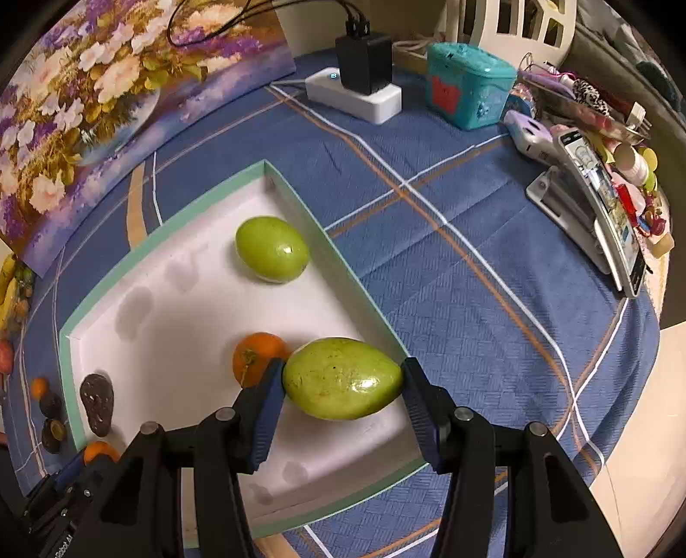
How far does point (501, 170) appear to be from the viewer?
0.669 ft

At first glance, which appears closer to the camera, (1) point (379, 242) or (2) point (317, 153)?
(1) point (379, 242)

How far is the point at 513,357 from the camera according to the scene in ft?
0.46

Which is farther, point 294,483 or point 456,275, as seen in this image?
point 456,275

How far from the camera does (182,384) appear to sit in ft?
0.51

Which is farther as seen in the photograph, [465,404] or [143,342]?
[143,342]

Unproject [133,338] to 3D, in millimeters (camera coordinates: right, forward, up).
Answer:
(-183, 174, -49)

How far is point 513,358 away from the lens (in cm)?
14.0

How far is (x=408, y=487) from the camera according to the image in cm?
11.8

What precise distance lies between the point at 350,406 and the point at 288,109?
0.32 meters

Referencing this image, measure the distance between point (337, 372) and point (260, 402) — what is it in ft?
0.11

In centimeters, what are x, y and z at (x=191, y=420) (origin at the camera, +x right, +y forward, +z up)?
(-10.7, 14.5, -9.8)

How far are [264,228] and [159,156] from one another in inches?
11.22

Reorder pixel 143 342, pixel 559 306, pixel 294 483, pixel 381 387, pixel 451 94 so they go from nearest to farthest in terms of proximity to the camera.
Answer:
pixel 381 387 → pixel 294 483 → pixel 559 306 → pixel 143 342 → pixel 451 94

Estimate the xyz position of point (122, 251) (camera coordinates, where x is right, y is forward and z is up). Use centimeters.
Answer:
(-23.7, 21.2, 3.5)

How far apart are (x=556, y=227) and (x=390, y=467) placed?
0.759ft

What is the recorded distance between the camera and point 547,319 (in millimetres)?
145

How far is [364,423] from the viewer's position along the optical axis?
13.7cm

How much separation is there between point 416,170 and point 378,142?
0.162 ft

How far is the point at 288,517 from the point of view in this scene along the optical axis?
4.20 inches

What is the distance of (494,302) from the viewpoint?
6.20 inches

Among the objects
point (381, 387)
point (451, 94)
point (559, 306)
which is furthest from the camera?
point (451, 94)

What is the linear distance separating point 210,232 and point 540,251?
0.894ft
